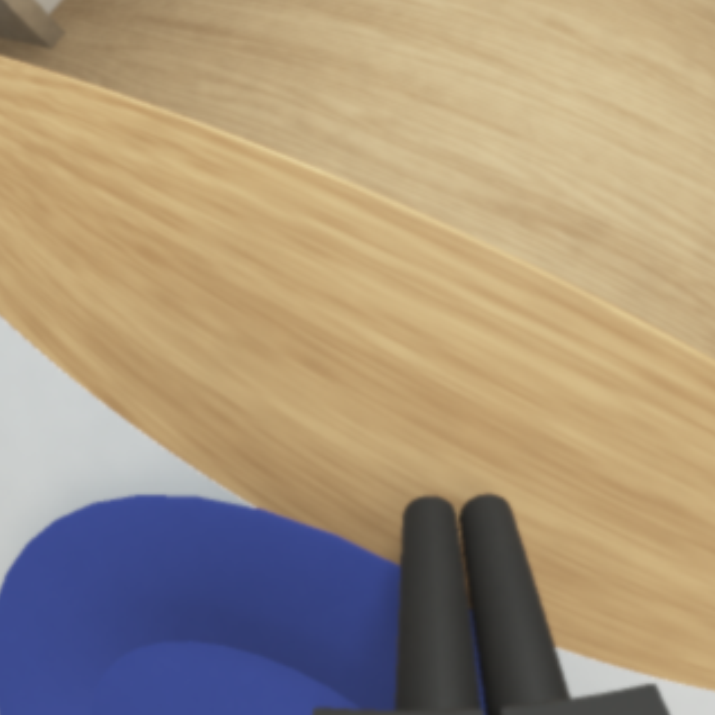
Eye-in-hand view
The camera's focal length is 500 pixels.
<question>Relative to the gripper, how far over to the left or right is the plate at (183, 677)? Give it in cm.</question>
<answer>8.3 cm left.</answer>
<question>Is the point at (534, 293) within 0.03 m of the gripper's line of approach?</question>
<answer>No.</answer>
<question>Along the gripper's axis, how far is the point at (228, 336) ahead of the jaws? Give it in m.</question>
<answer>~0.031 m.</answer>
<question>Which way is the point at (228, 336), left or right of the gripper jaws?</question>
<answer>Left.</answer>
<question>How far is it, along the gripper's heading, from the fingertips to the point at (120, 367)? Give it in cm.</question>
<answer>~3.1 cm.</answer>
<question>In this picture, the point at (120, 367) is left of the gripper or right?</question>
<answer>Left.</answer>
